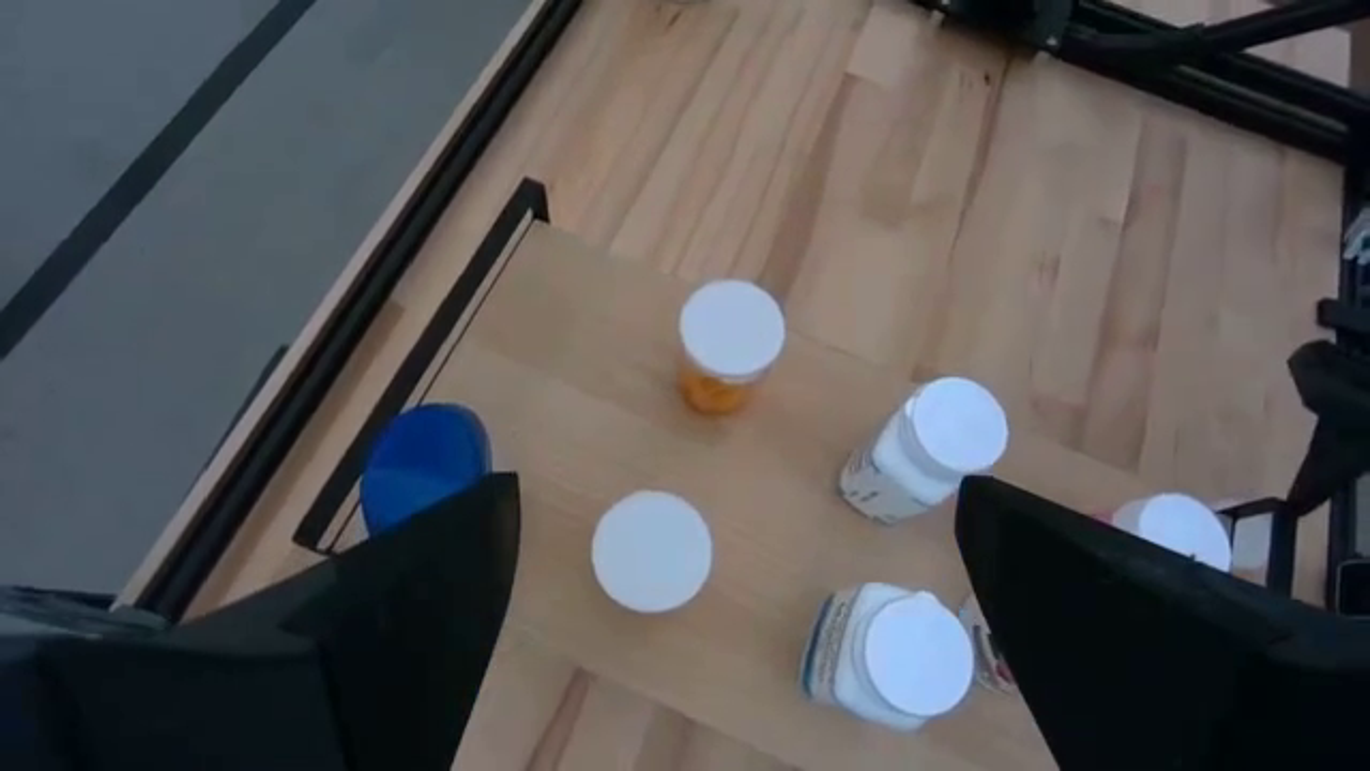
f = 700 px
Which way should the wrist shift in the image, left or right, to go from hovering above the white-capped orange bottle seen at [731, 313] to hovering above the white-labelled bottle seen at [938, 442]? -> right
If only the right half of the picture were kept, would the blue bottle seen at [431, 452] be cropped out? -> yes
Would shifting the white-labelled bottle seen at [938, 442] to the left, in the camera's view, reduce its clearance from the white-capped orange bottle seen at [731, 313]? -> yes
